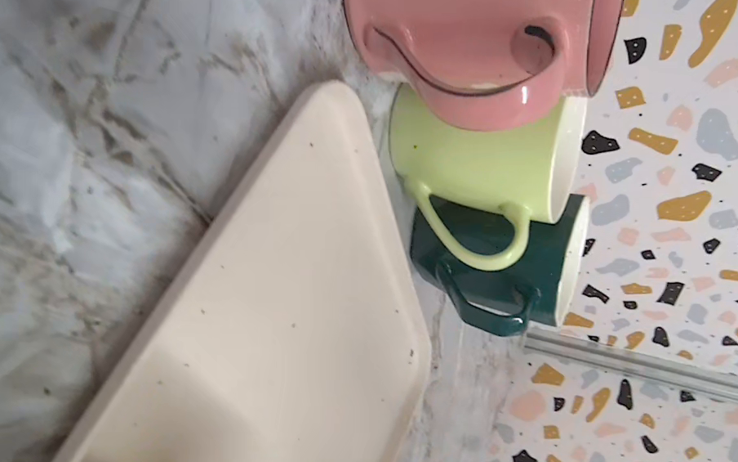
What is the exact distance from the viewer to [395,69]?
0.299 meters

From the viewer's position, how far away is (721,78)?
53.6 centimetres

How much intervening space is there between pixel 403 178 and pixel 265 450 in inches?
7.23

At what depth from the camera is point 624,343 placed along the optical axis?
88.7cm

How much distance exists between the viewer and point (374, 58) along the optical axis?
0.297 m

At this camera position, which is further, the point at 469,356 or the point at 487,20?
the point at 469,356

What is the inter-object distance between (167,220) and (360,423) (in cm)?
22.1

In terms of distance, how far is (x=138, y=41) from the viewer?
0.194 metres

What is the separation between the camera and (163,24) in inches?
7.95

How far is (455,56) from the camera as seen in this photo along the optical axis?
272 mm

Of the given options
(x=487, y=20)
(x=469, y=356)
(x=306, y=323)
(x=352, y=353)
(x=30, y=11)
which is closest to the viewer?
(x=30, y=11)

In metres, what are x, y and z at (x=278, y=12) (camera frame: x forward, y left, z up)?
(0.252, 0.037, 0.081)

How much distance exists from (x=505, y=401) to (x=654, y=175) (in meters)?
0.444

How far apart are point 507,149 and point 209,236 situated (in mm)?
171

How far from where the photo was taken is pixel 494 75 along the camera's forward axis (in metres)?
0.271

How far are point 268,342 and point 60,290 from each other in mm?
108

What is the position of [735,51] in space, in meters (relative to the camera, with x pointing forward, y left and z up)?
(0.515, -0.330, 0.146)

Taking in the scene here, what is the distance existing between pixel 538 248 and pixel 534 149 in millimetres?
74

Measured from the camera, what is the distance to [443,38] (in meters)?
0.268

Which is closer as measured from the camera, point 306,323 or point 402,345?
point 306,323

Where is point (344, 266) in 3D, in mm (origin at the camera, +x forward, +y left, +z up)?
(323, 14, -22)

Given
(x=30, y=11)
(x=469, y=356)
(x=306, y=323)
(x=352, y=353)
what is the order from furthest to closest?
1. (x=469, y=356)
2. (x=352, y=353)
3. (x=306, y=323)
4. (x=30, y=11)
